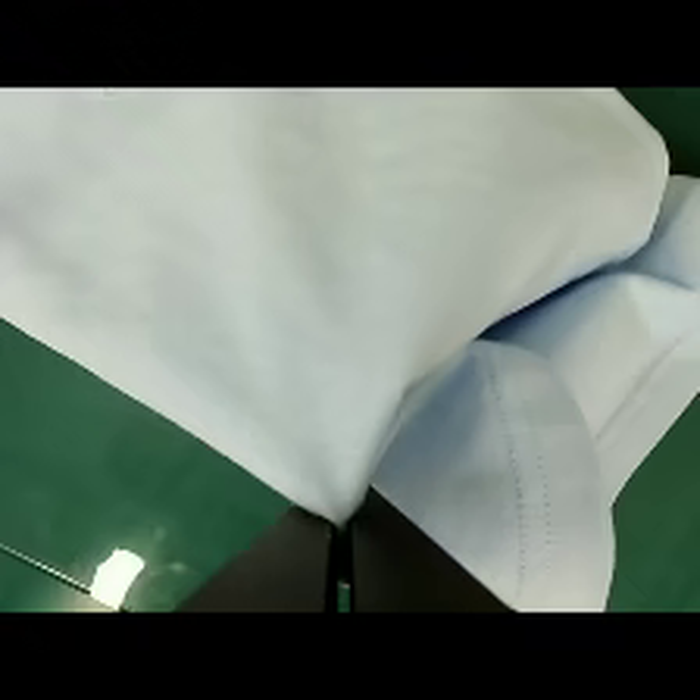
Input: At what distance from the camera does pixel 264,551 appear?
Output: 4.9 in or so.
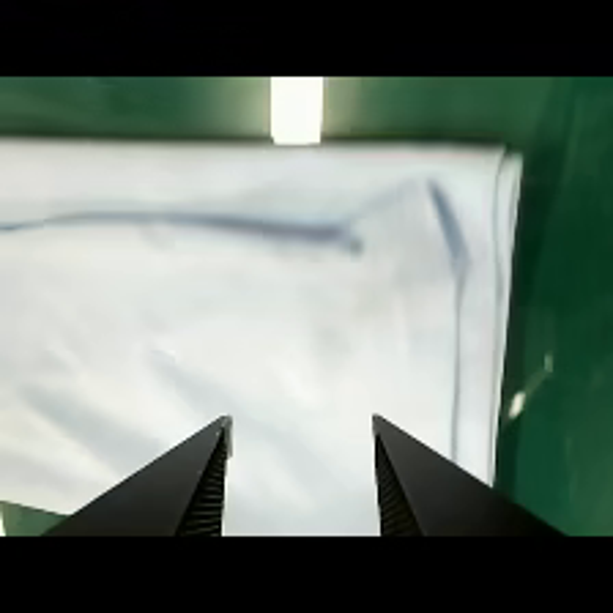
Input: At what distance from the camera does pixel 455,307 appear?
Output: 8.6 in or so.
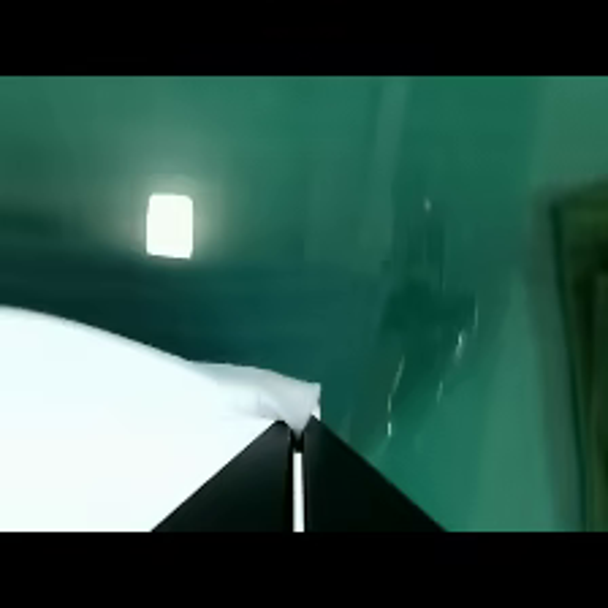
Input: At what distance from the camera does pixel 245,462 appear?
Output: 5.2 in or so.
